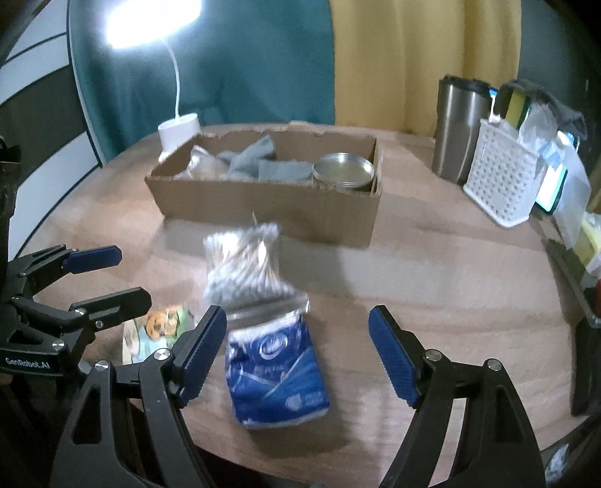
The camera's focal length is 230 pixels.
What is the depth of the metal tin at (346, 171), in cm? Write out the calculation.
True size ≈ 5.3 cm
Edge pixels: (313, 168), (374, 174)
Size in the image = sqrt((374 - 313)^2 + (174 - 168)^2) = 61 px
Distance = focal length * true size / size in the image = 230 * 5.3 / 61 = 20.0 cm
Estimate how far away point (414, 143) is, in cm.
40.6
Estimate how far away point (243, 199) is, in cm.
20.4
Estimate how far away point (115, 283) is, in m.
0.199
